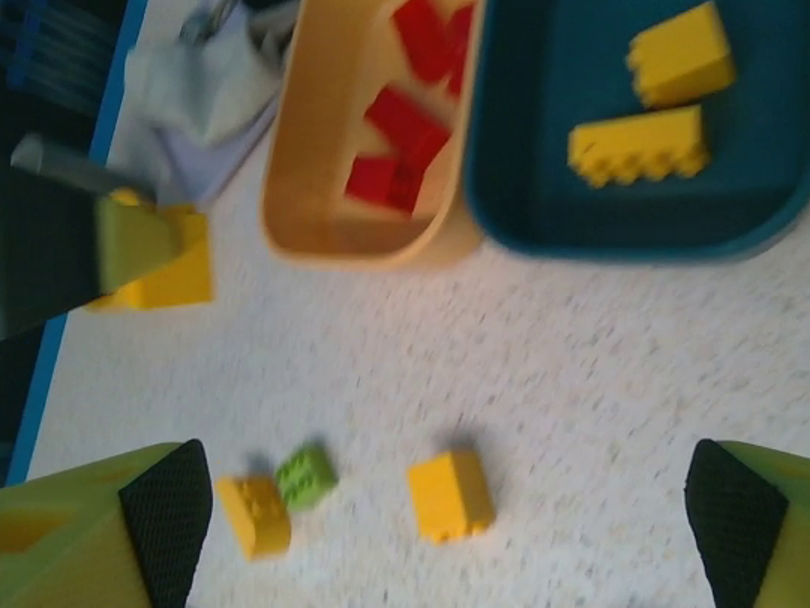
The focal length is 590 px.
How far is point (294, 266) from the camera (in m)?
0.467
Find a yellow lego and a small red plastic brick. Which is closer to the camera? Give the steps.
Yellow lego: pixel (681, 60), depth: about 29.1 cm
Small red plastic brick: pixel (417, 135), depth: about 39.8 cm
Depths: 29.1 < 39.8
Closer to the camera: yellow lego
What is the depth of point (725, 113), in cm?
30.4
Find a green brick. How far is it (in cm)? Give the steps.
Location: (305, 479)
Edge pixels: (280, 489), (331, 467)
Span in pixels = sqrt((331 - 280)^2 + (489 - 467)^2) = 56 px
Real span: about 3.8 cm
Distance from the camera = focal length * real span / span in pixels = 590 * 3.8 / 56 = 40.0 cm
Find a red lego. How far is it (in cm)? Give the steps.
Location: (422, 29)
Edge pixels: (404, 46), (444, 30)
Span in pixels = sqrt((444 - 404)^2 + (46 - 30)^2) = 43 px
Real span: about 3.1 cm
Distance from the camera = focal length * real span / span in pixels = 590 * 3.1 / 43 = 42.5 cm
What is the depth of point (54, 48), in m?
0.732
